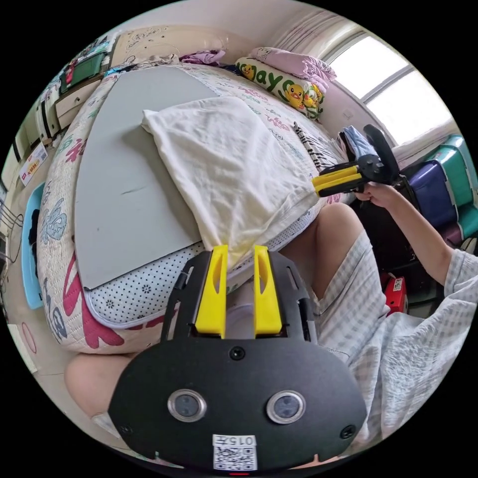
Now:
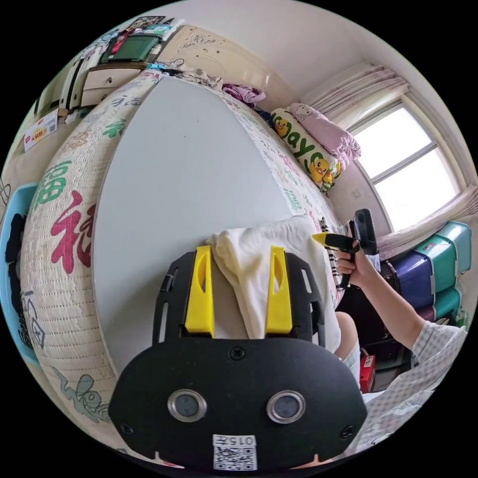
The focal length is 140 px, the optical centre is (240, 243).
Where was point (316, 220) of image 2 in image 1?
[285, 125]
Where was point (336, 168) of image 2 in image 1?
[313, 90]
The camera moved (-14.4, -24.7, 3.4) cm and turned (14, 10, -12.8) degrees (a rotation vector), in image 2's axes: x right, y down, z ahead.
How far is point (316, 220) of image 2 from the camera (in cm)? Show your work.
In image 1: (285, 125)
Lens distortion: too large to triangulate
Depth by eye ≈ 58.5 cm
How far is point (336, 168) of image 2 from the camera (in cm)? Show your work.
In image 1: (313, 90)
Lens distortion: too large to triangulate
Depth by eye ≈ 95.3 cm
